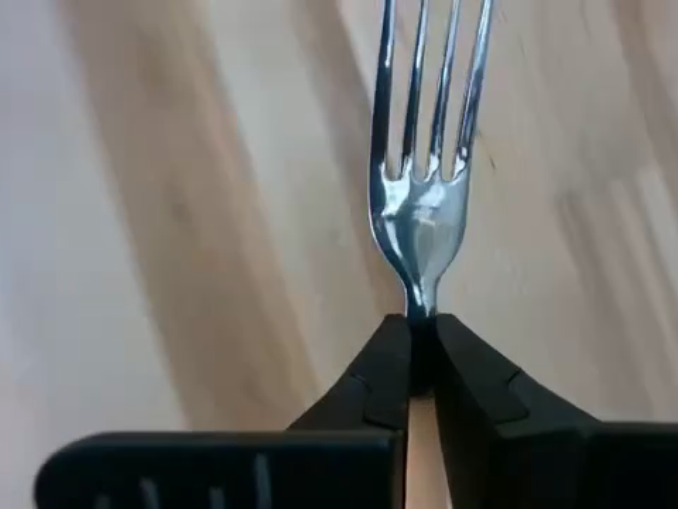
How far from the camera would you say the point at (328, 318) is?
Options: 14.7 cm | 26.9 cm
14.7 cm

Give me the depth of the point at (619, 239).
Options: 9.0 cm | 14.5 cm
14.5 cm

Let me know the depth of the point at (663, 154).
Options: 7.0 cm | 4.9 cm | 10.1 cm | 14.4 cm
14.4 cm

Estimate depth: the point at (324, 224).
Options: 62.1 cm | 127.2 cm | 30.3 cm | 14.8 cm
14.8 cm

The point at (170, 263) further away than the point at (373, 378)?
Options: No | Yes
Yes

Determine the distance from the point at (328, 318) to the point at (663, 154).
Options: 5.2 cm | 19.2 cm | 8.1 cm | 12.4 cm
12.4 cm

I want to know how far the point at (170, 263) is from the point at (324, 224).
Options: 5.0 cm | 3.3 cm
5.0 cm

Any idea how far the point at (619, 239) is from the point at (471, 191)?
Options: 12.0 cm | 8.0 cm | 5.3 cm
5.3 cm

